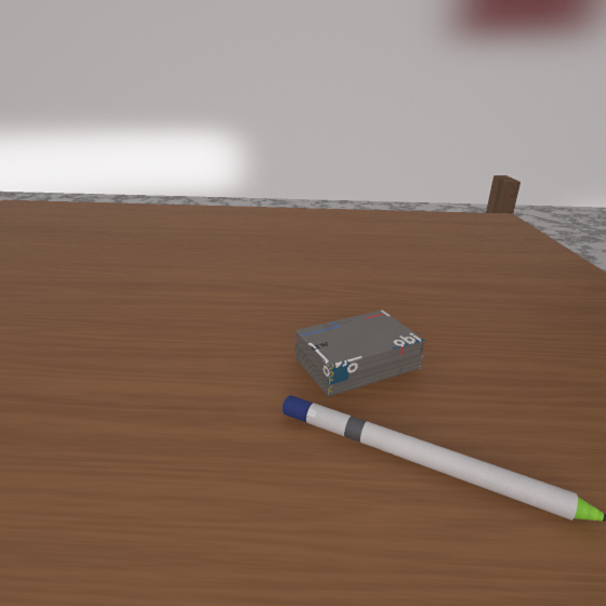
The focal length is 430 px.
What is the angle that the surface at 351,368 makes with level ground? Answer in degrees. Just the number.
90
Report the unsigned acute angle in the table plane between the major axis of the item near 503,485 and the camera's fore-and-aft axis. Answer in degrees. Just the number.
63
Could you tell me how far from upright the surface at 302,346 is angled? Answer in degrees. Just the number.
1
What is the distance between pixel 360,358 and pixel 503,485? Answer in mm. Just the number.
89
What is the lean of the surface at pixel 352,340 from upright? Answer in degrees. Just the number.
90
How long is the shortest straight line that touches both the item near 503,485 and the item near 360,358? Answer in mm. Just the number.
16
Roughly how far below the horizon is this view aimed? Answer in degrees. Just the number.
26
